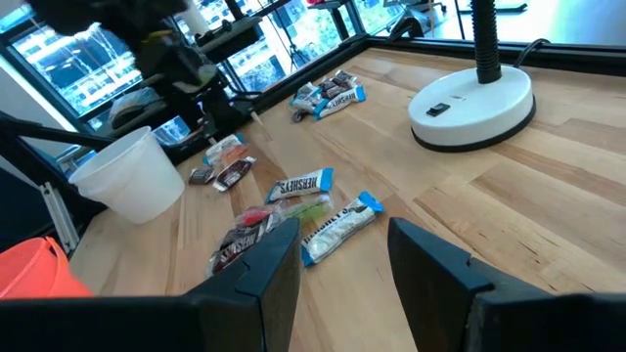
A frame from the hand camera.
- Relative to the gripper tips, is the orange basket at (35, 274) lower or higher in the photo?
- The orange basket at (35, 274) is lower in the photo.
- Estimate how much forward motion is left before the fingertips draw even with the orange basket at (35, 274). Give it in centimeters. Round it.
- Estimated 13 centimeters.
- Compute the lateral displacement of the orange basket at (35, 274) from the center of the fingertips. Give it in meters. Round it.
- Estimate: 0.26 meters left.
